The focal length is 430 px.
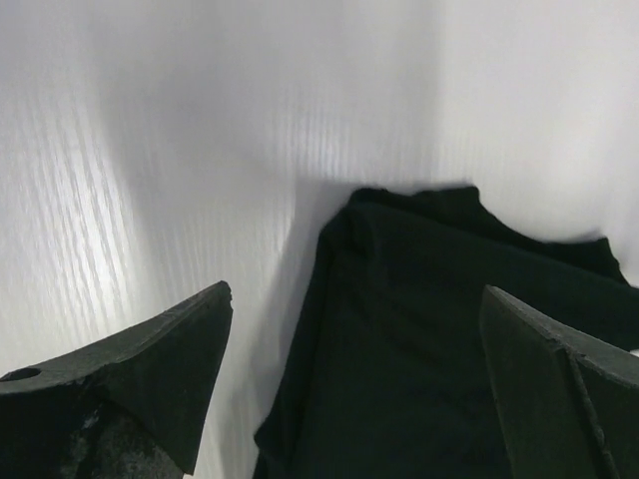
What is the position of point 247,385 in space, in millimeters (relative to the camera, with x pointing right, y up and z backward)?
(-39, -80, -239)

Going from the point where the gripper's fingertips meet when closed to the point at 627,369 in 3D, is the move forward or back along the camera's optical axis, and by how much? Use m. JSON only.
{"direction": "back", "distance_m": 0.075}

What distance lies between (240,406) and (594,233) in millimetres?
261

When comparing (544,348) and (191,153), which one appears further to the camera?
(191,153)

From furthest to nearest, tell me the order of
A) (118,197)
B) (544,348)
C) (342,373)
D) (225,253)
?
(342,373) > (225,253) > (118,197) > (544,348)

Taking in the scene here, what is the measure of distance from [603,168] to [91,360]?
0.305m

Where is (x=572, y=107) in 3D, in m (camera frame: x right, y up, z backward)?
(0.152, 0.080, -0.246)

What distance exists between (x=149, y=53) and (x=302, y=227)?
3.89 inches

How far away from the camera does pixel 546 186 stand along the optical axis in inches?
10.21

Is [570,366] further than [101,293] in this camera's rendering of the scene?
No

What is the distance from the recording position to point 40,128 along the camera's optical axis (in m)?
0.174

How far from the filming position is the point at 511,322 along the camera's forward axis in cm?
11.4

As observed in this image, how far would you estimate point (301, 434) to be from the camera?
0.249 metres

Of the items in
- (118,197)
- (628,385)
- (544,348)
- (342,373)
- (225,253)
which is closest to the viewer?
(628,385)

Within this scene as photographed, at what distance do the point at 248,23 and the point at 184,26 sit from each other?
0.083ft

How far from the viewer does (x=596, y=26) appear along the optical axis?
0.765 ft

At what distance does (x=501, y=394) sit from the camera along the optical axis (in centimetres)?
12.1

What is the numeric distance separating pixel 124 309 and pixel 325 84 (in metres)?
0.139

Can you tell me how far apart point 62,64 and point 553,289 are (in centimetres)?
28.2

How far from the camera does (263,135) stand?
199mm

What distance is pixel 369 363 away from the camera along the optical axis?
24.3 centimetres

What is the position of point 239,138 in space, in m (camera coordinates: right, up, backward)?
(-0.035, 0.045, -0.196)

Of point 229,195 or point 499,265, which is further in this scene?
point 499,265

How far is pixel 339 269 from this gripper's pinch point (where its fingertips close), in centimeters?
7.9

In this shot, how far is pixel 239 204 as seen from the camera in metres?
0.206

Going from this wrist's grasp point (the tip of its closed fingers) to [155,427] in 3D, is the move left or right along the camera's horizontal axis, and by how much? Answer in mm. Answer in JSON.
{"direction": "left", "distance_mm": 47}

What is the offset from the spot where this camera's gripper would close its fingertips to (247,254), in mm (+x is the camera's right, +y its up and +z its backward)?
(-47, 11, -66)
